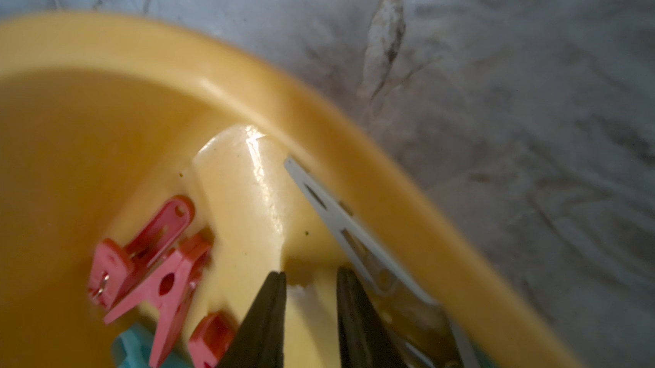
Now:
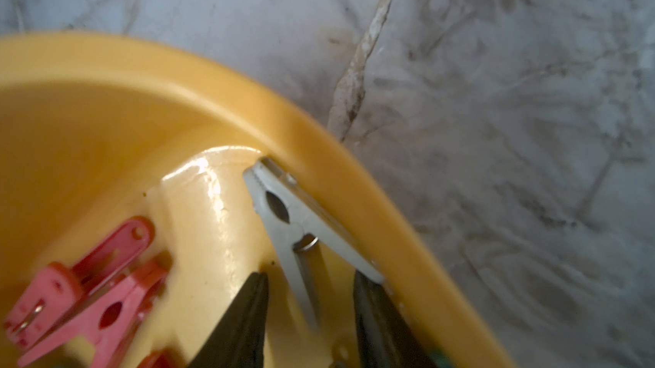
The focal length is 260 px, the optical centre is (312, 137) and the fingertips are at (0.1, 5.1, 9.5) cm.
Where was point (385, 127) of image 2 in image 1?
[432, 65]
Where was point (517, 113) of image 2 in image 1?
[612, 24]
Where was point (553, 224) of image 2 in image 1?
out of view
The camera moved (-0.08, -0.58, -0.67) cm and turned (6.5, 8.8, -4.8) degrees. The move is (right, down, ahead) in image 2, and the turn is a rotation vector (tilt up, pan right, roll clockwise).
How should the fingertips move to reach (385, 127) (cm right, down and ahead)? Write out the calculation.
In image 1: (432, 65)
Lens distortion: small, but non-square pixels can throw off triangulation
Estimated depth: about 9.6 cm
Right of the camera = (x - centre x) * depth / focal length = (385 - 312) * 9.6 / 260 = 2.7 cm
Down from the camera = (y - centre y) * depth / focal length = (127 - 137) * 9.6 / 260 = -0.4 cm
From the fingertips = (right, down, depth) - fingertips = (2.7, -0.4, 9.6) - (0.1, 5.1, 9.5) = (2.6, -5.5, 0.1) cm
Between the fingers? no
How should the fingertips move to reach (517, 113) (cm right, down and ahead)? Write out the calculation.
In image 1: (612, 24)
Lens distortion: small, but non-square pixels can throw off triangulation
Estimated depth: about 9.4 cm
Right of the camera = (x - centre x) * depth / focal length = (517 - 312) * 9.4 / 260 = 7.4 cm
Down from the camera = (y - centre y) * depth / focal length = (113 - 137) * 9.4 / 260 = -0.9 cm
From the fingertips = (right, down, depth) - fingertips = (7.4, -0.9, 9.4) - (0.1, 5.1, 9.5) = (7.3, -6.0, -0.1) cm
Between the fingers? no
